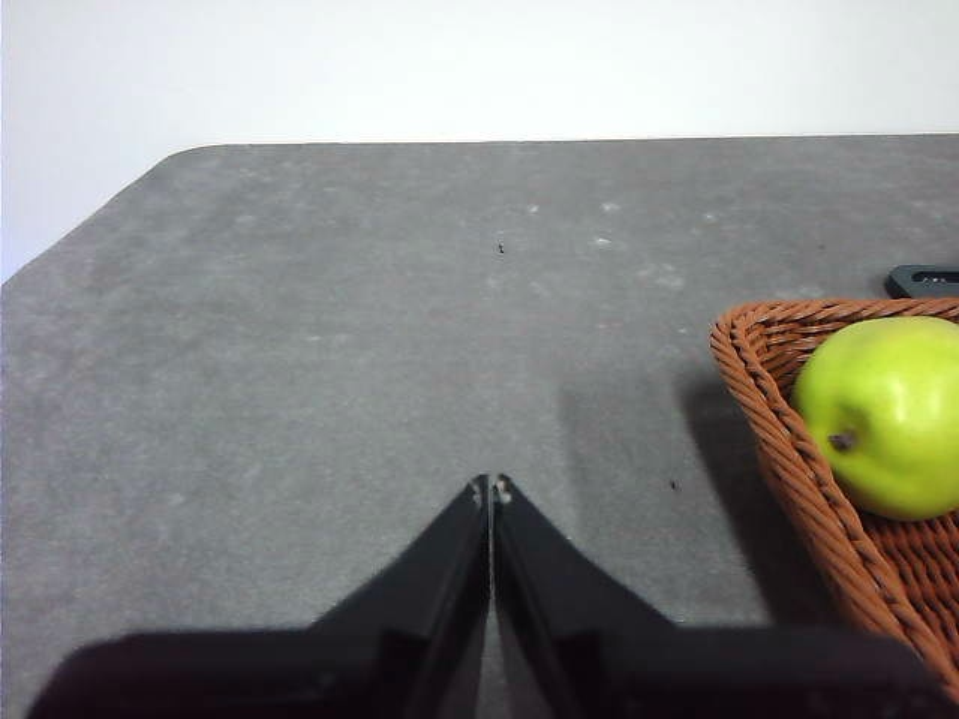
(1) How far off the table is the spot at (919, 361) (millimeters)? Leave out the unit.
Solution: 82
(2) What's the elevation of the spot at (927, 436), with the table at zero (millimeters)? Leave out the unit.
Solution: 66
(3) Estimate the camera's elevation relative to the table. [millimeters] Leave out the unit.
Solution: 214
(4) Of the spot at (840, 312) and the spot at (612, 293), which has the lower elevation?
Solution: spot at (612, 293)
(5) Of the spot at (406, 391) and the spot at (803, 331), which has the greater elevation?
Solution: spot at (803, 331)
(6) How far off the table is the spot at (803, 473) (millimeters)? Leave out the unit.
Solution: 65
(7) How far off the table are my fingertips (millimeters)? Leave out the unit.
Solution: 117
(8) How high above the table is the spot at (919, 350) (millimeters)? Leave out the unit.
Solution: 83
